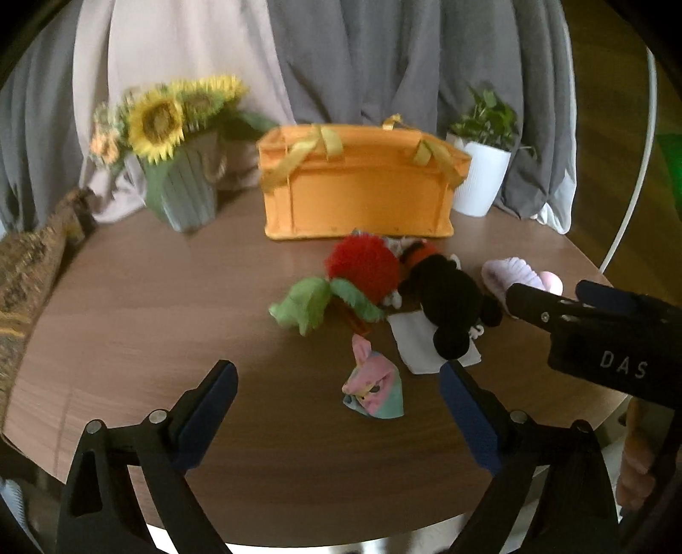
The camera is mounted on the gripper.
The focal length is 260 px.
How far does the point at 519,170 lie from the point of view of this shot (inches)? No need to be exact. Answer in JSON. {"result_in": 18}
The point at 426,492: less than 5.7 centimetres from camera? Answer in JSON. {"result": false}
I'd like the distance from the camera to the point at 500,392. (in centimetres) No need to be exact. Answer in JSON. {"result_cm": 20}
